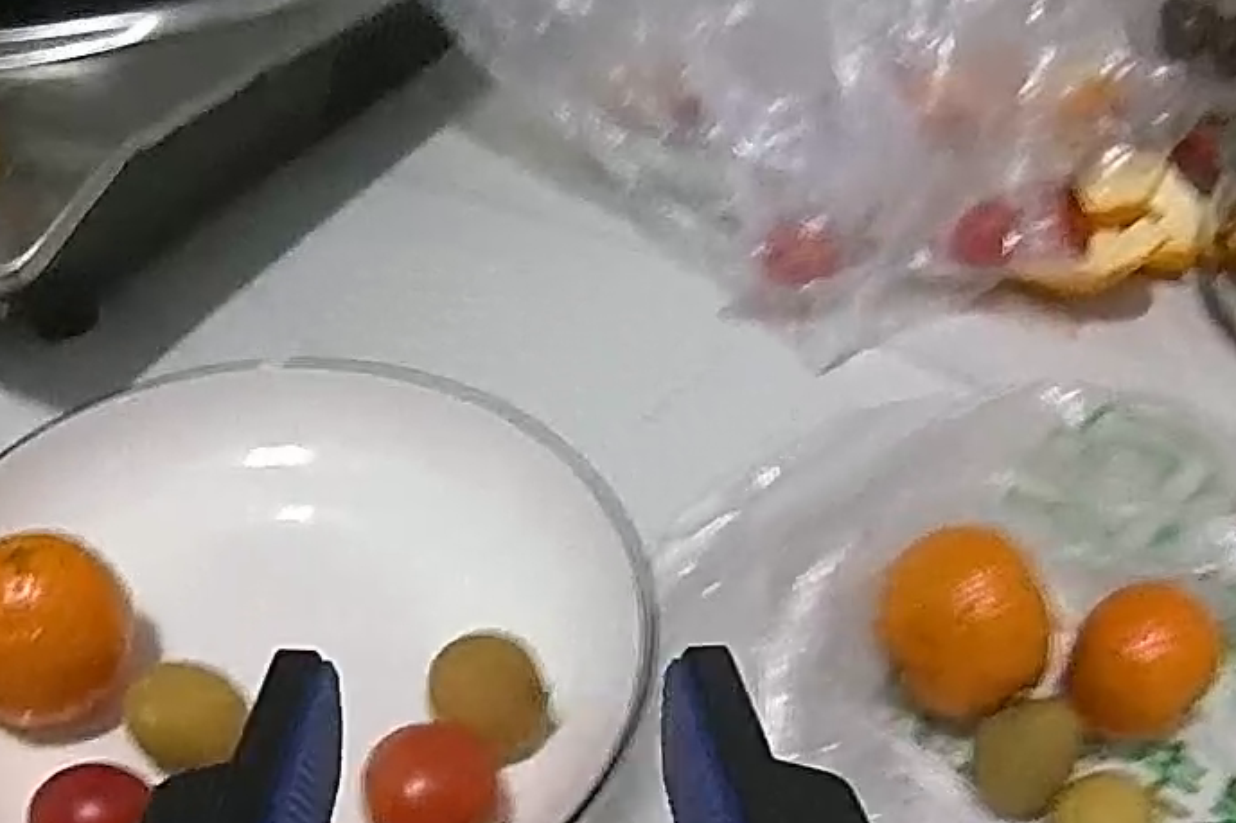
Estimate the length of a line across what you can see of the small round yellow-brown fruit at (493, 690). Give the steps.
Real span ≈ 2.8 cm
Edges: (436, 654), (550, 726)
Apparent span = sqrt((550 - 436)^2 + (726 - 654)^2) = 135 px
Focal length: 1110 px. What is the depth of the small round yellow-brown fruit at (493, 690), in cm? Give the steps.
Distance = focal length * real span / apparent span = 1110 * 2.8 / 135 = 23.0 cm
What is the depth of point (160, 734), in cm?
20.8
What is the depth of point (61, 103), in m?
0.343
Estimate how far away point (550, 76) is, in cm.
43.3
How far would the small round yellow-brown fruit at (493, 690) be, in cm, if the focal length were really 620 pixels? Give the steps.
Distance = focal length * real span / apparent span = 620 * 2.8 / 135 = 12.9 cm
